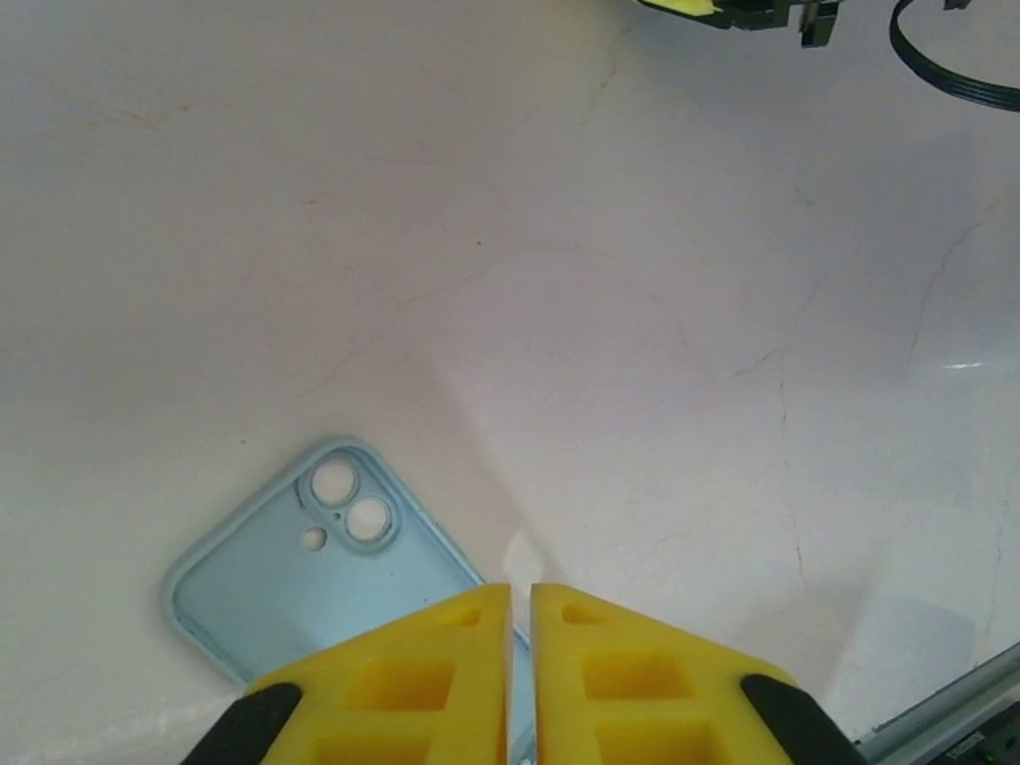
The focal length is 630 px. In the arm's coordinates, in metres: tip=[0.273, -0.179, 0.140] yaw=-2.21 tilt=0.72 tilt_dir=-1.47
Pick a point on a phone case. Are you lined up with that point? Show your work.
Phone case: pixel (303, 566)
Where the gripper would land if lowered vertically: (310, 500)
Error right in the picture ≈ -0.002 m
Error up in the picture ≈ -0.020 m
Picture right, in the arm's axes = (cos(yaw), sin(yaw)) = (cos(-2.21), sin(-2.21)) = (-0.597, -0.803)
Picture up, in the arm's axes = (-sin(yaw), cos(yaw)) = (0.803, -0.597)
Move = error right × picture right + error up × picture up = -0.002 × (-0.597, -0.803) + (-0.020) × (0.803, -0.597) = (-0.015, 0.014) m
Target = tip + move = (0.273, -0.179) + (-0.015, 0.014) = (0.258, -0.165) m
Length of the move = √((-0.015)² + 0.014²) = 0.021 m
Lined up (within 0.02 m)? 0.021 ≥ 0.02, so no
